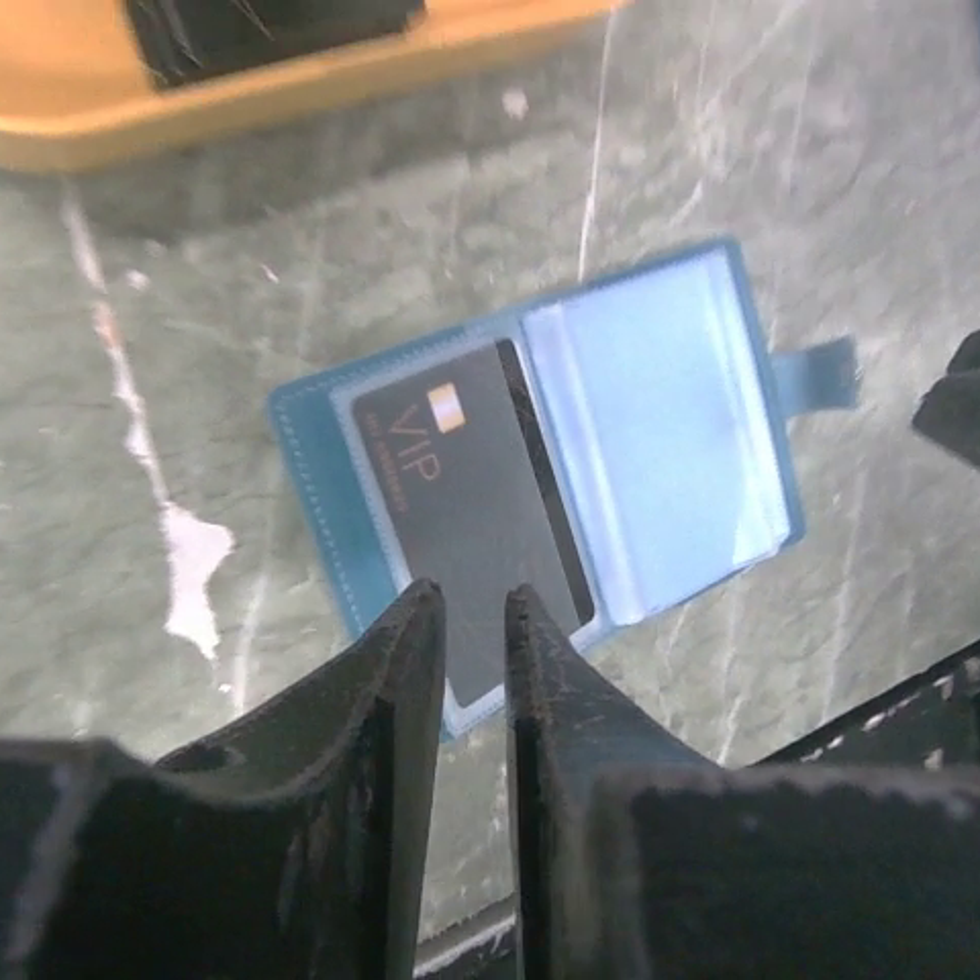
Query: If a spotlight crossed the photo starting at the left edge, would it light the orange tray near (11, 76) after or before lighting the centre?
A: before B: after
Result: A
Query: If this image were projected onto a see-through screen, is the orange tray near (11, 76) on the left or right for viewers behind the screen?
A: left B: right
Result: B
